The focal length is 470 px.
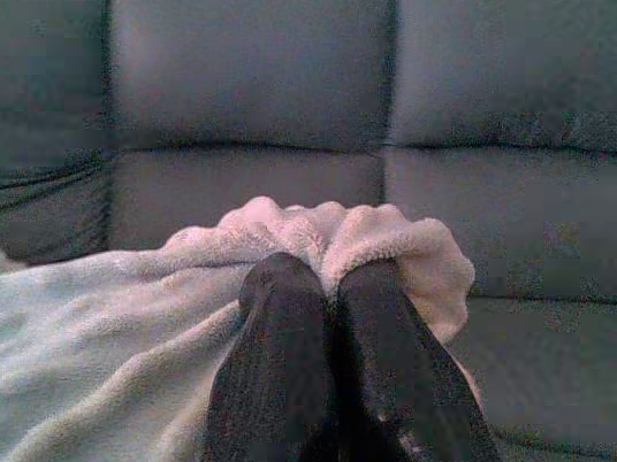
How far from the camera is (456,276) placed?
0.114 metres

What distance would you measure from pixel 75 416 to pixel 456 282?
0.288ft

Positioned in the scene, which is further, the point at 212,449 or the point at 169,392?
the point at 169,392

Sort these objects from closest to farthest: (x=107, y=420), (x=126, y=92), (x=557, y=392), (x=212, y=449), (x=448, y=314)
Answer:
(x=212, y=449) < (x=107, y=420) < (x=448, y=314) < (x=557, y=392) < (x=126, y=92)

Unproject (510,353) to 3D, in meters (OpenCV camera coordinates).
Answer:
(0.290, 0.176, 0.681)

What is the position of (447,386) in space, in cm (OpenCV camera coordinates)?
(1.8, 2.1, 6.3)

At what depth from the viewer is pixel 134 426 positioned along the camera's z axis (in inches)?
3.39

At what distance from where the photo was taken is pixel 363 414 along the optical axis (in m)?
0.062

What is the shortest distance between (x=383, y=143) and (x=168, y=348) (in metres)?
0.804

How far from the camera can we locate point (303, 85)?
31.69 inches

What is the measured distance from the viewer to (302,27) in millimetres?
781

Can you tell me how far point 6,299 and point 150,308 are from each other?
6.2 centimetres

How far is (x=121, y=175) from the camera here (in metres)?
0.887

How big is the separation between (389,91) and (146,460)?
2.672 feet

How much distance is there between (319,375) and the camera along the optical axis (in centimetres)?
6.1

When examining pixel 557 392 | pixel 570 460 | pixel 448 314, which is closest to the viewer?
pixel 448 314

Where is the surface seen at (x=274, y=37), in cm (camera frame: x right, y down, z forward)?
(-5.7, -32.6, 78.2)

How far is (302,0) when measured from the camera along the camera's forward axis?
30.61 inches

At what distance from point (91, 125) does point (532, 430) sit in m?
0.859

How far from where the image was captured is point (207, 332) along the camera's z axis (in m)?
0.103

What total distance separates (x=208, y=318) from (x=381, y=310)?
2.00 inches

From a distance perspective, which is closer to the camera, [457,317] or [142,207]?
[457,317]

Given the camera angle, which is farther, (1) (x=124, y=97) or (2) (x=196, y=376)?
(1) (x=124, y=97)
